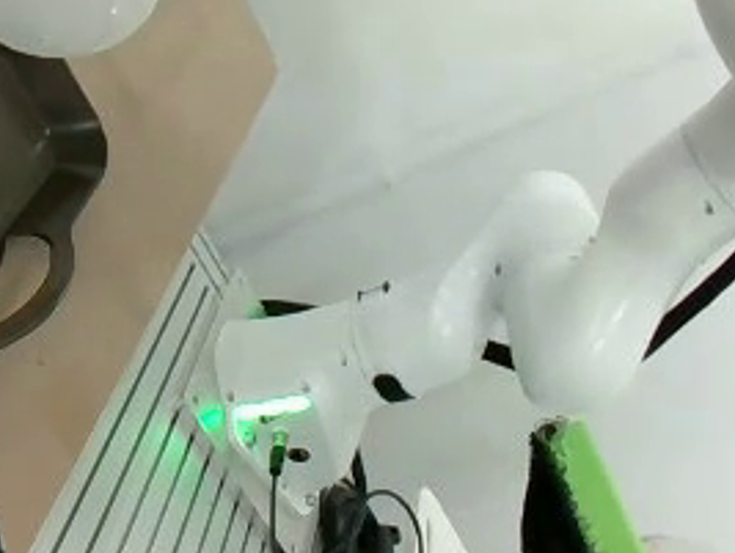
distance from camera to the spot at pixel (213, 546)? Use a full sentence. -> Seen from the camera, the spot at pixel (213, 546) lies at a depth of 95.8 centimetres.
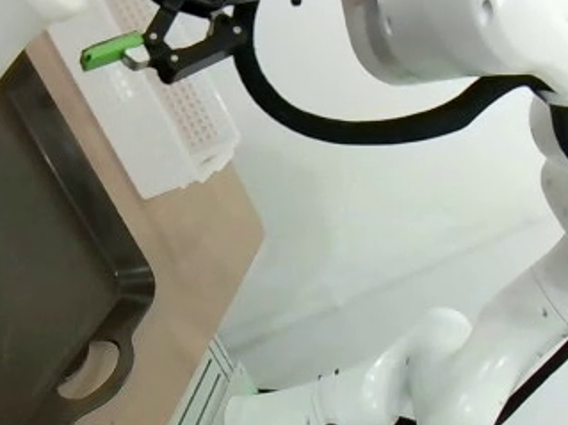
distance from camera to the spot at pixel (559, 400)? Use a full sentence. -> Seen from the camera, the spot at pixel (559, 400) lies at a depth of 154.1 centimetres.
